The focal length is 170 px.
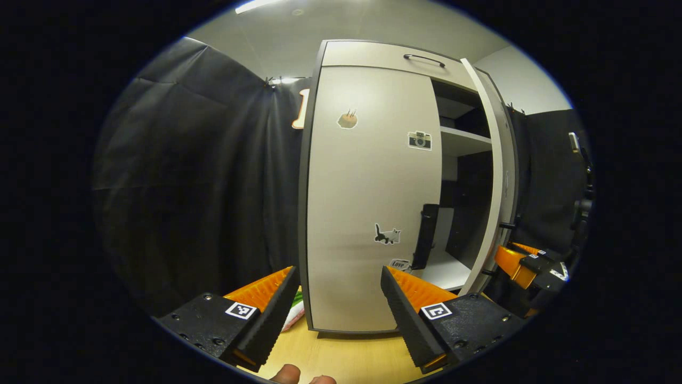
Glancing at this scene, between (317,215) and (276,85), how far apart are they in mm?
916

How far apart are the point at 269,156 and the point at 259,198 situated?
230 millimetres

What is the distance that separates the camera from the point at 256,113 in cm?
63.4

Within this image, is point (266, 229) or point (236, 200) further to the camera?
point (266, 229)

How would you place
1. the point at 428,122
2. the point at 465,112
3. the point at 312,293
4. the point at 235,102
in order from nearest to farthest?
the point at 428,122, the point at 312,293, the point at 465,112, the point at 235,102

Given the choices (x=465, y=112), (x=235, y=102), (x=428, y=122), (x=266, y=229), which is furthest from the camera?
(x=266, y=229)

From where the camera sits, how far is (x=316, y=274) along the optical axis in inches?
12.47

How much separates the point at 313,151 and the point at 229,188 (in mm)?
454

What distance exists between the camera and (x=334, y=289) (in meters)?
0.320

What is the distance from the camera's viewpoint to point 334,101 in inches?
10.92

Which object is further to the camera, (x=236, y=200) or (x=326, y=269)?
(x=236, y=200)

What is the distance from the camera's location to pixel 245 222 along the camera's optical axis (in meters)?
0.622

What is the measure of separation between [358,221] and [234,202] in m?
0.522

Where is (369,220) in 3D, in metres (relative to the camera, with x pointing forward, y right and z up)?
(0.299, 0.050, -0.054)

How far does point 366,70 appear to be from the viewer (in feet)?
0.875

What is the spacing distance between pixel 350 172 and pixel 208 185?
489 mm

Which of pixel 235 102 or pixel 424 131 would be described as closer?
pixel 424 131

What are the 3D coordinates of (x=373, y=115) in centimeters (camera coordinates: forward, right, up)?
(27.9, 5.8, 16.3)

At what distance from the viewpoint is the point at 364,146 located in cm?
28.6

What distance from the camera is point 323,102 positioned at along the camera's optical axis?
278 millimetres

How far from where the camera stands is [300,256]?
1.015 ft

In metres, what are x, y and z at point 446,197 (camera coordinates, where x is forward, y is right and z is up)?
(0.534, 0.379, -0.013)

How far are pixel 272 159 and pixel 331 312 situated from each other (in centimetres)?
74.1
